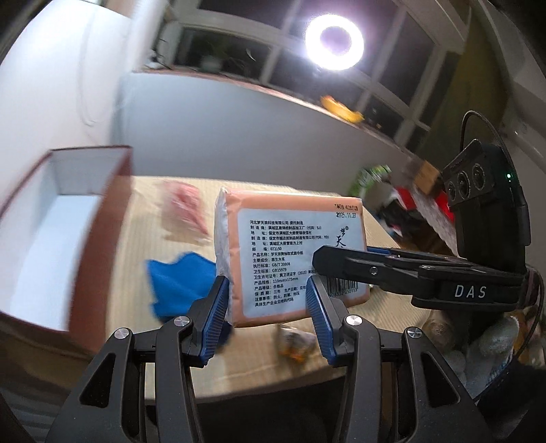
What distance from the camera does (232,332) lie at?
0.731 feet

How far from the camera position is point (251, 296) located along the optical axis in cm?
10.6

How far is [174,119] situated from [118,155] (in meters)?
0.415

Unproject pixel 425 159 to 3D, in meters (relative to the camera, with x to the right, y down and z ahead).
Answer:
(0.944, -0.398, 0.960)

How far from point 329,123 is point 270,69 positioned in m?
0.747

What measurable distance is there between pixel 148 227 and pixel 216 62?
1.140 m

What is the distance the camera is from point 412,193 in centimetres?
110.7

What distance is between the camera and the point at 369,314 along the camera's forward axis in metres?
0.299

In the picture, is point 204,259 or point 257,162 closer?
point 204,259

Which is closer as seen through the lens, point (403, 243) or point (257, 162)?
point (257, 162)

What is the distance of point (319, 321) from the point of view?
8.4cm

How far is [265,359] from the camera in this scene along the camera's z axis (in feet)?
0.684

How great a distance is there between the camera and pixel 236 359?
199mm

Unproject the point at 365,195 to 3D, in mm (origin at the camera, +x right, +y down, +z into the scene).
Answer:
(489, -151, 974)

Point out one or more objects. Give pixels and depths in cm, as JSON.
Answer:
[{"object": "beige table", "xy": [392, 317], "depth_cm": 30.5}, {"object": "pink packet", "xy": [188, 204], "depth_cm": 29.2}, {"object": "open dark red box", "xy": [112, 217], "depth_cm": 21.4}, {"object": "orange tissue pack", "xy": [293, 252], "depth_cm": 12.0}, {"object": "blue cloth", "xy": [177, 283], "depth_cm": 20.3}]

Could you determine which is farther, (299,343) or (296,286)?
(299,343)

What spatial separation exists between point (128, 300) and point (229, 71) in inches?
51.41

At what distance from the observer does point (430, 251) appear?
122.4 centimetres
